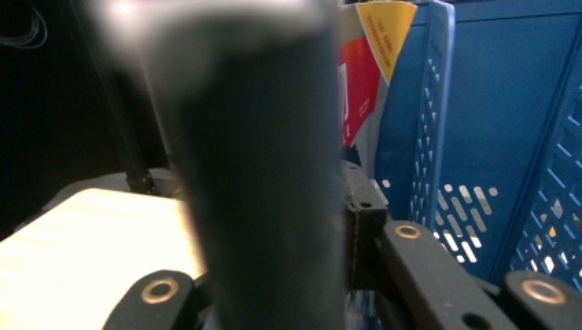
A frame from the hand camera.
How far apart, point to point, are point (146, 129) and point (61, 121)?
Options: 78 cm | 17 cm | 8 cm | 36 cm
36 cm

Less than 22 cm from the camera: is that where point (159, 209) is?
Options: No | Yes
No

Give me the range from the camera to point (146, 129).
Options: 106 cm | 148 cm
148 cm

Could you estimate how far point (29, 230) is from the camera?
Options: 24 cm | 12 cm | 94 cm | 47 cm
47 cm

Please tell me the depth of point (114, 62) as seen from the camera.
Options: 67 cm | 260 cm | 132 cm
132 cm

How much is the distance from point (29, 230) to point (114, 62)?
Options: 43 cm | 108 cm | 27 cm | 68 cm
108 cm

Less than 33 cm between the lens and point (520, 63)?
Options: Yes | No
Yes

Is it point (385, 132) or point (61, 121) that's closer to the camera?
Options: point (61, 121) | point (385, 132)
point (385, 132)

